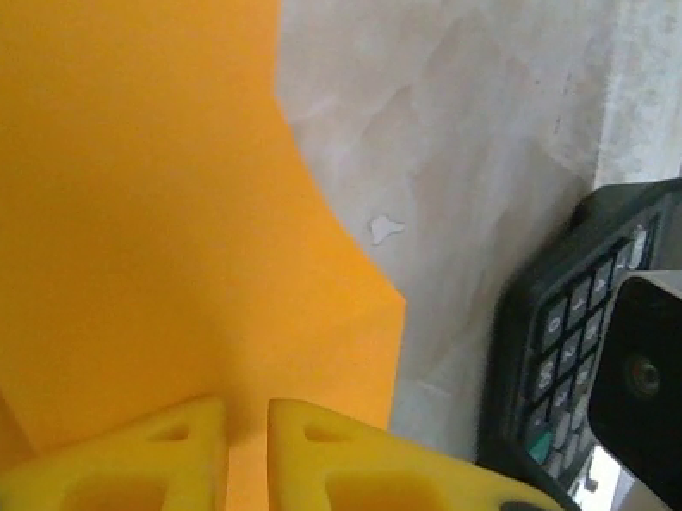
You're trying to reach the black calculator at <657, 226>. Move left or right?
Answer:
Should be right.
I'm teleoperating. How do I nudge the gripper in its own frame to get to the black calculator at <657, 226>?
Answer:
Move the gripper 6.5 in to the right, 2.4 in down and 6.6 in forward.
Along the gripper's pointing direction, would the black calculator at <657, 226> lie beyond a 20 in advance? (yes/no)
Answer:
no
